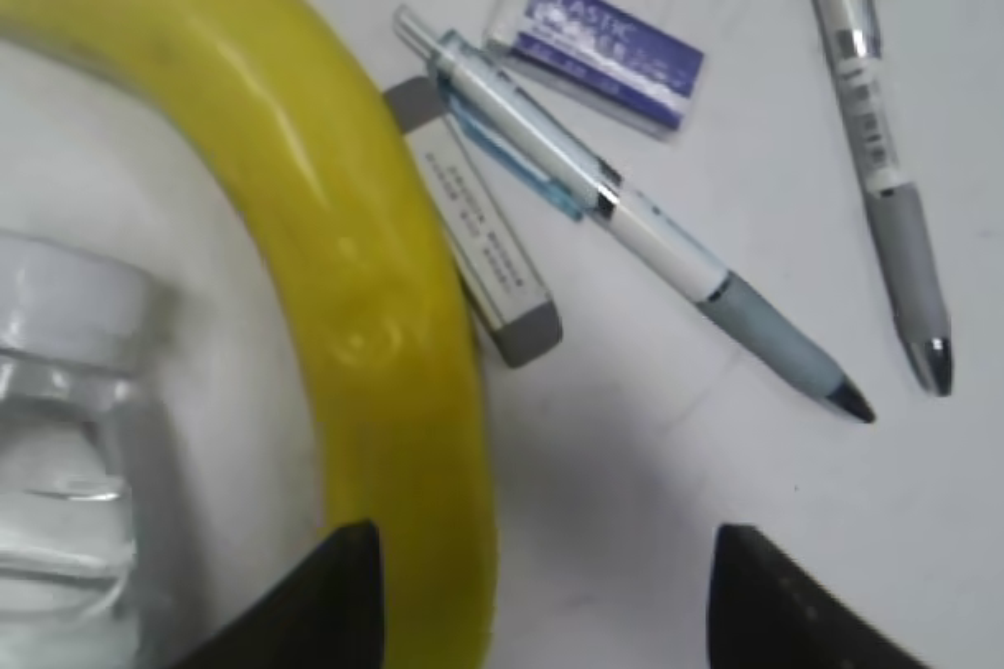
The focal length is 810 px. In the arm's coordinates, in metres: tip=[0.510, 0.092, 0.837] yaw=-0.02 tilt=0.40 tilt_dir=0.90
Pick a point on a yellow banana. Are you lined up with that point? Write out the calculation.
Yellow banana: pixel (254, 78)
Spot straight below the gripper: (496, 536)
Error right in the image ≈ -0.043 m
Error up in the image ≈ 0.082 m
Image right, in the arm's axes = (cos(yaw), sin(yaw)) = (cos(-0.02), sin(-0.02)) = (1.000, -0.020)
Image up, in the arm's axes = (-sin(yaw), cos(yaw)) = (0.020, 1.000)
Move = error right × image right + error up × image up = -0.043 × (1.000, -0.020) + 0.082 × (0.020, 1.000) = (-0.041, 0.083) m
Goal = tip + move = (0.510, 0.092) + (-0.041, 0.083) = (0.469, 0.175) m
Distance to move = √((-0.041)² + 0.083²) = 0.093 m
Lined up (within 0.02 m)? 0.093 ≥ 0.02, so no
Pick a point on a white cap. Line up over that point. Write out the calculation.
White cap: pixel (75, 305)
Spot straight below the gripper: (496, 536)
Error right in the image ≈ -0.072 m
Error up in the image ≈ 0.044 m
Image right, in the arm's axes = (cos(yaw), sin(yaw)) = (cos(-0.02), sin(-0.02)) = (1.000, -0.020)
Image up, in the arm's axes = (-sin(yaw), cos(yaw)) = (0.020, 1.000)
Move = error right × image right + error up × image up = -0.072 × (1.000, -0.020) + 0.044 × (0.020, 1.000) = (-0.071, 0.045) m
Goal = tip + move = (0.510, 0.092) + (-0.071, 0.045) = (0.439, 0.137) m
Distance to move = √((-0.071)² + 0.045²) = 0.084 m
Lined up before moving (within 0.02 m)? 0.084 ≥ 0.02, so no
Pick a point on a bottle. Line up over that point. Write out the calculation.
Bottle: pixel (89, 486)
Spot straight below the gripper: (496, 536)
Error right in the image ≈ -0.077 m
Error up in the image ≈ 0.006 m
Image right, in the arm's axes = (cos(yaw), sin(yaw)) = (cos(-0.02), sin(-0.02)) = (1.000, -0.020)
Image up, in the arm's axes = (-sin(yaw), cos(yaw)) = (0.020, 1.000)
Move = error right × image right + error up × image up = -0.077 × (1.000, -0.020) + 0.006 × (0.020, 1.000) = (-0.077, 0.008) m
Goal = tip + move = (0.510, 0.092) + (-0.077, 0.008) = (0.433, 0.100) m
Distance to move = √((-0.077)² + 0.008²) = 0.077 m
Lined up before moving (within 0.02 m)? 0.077 ≥ 0.02, so no
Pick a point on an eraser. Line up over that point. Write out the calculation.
Eraser: pixel (584, 48)
Spot straight below the gripper: (496, 536)
Error right in the image ≈ 0.026 m
Error up in the image ≈ 0.103 m
Image right, in the arm's axes = (cos(yaw), sin(yaw)) = (cos(-0.02), sin(-0.02)) = (1.000, -0.020)
Image up, in the arm's axes = (-sin(yaw), cos(yaw)) = (0.020, 1.000)
Move = error right × image right + error up × image up = 0.026 × (1.000, -0.020) + 0.103 × (0.020, 1.000) = (0.028, 0.102) m
Goal = tip + move = (0.510, 0.092) + (0.028, 0.102) = (0.538, 0.194) m
Distance to move = √(0.028² + 0.102²) = 0.106 m
Lined up before moving (within 0.02 m)? 0.106 ≥ 0.02, so no
